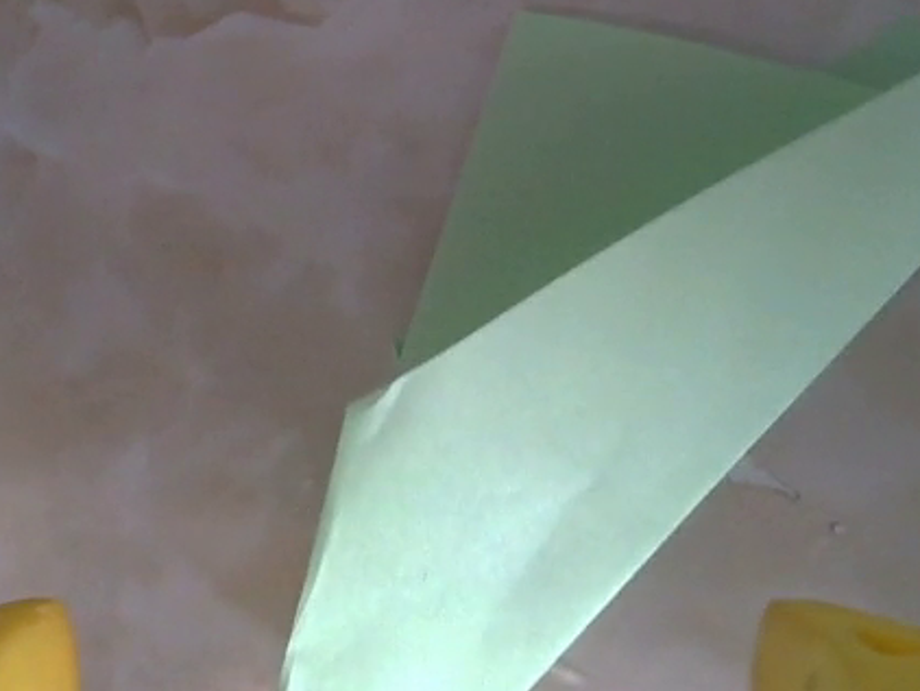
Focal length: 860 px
Centering the tool tip on the paper seen at <685, 219> calls for a sideways translation of 0.040 meters to the right.
Going by the hand-eye camera, the hand must shift toward the paper seen at <685, 219> up.
Moving straight along its axis, the tool tip reaches the level of the paper seen at <685, 219> after 0.052 meters.
